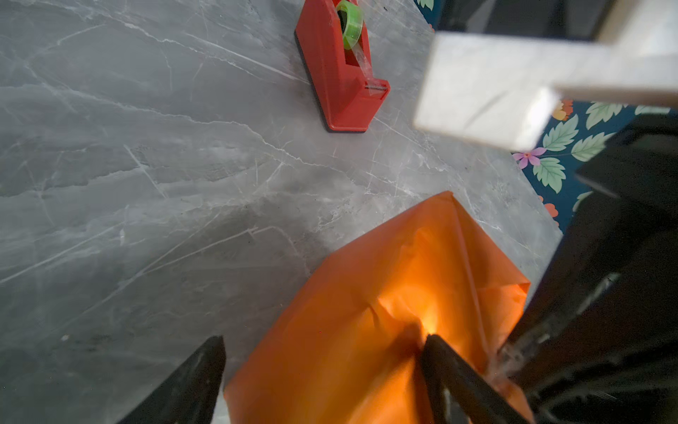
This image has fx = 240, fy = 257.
Q1. What is the distance between the camera and the surface at (422, 172) (inches)? Format: JSON
A1. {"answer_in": 13.1}

Q2. Depth of the surface at (595, 134) from the viewer (inches)? Format: JSON
A2. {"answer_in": 19.3}

Q3. Tell me by how much the surface at (234, 36) is farther from the camera than the surface at (179, 310). I need it in inches. Format: JSON
A3. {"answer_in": 4.0}

Q4. Estimate the distance that separates the surface at (481, 197) and the surface at (234, 36). I need it in inches. Format: JSON
A4. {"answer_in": 16.2}

Q5. So how far away from us is the surface at (371, 14) in this picture (inches)? Format: JSON
A5. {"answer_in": 16.8}

Q6. which one is more distant the surface at (488, 324) or the surface at (481, 197)
Format: JSON
A6. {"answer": "surface at (481, 197)"}

